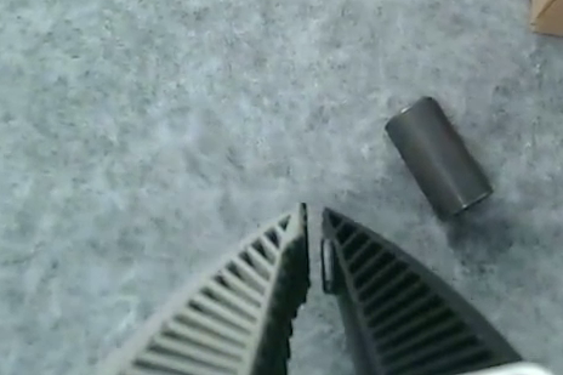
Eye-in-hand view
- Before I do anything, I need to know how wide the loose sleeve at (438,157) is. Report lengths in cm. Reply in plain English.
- The width of the loose sleeve at (438,157) is 1.8 cm.
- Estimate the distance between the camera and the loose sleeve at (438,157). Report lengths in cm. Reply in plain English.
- In this image, the depth of the loose sleeve at (438,157) is roughly 15.9 cm.
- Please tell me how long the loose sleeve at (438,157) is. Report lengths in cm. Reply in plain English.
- Lengthwise, the loose sleeve at (438,157) comes in at around 3.4 cm.
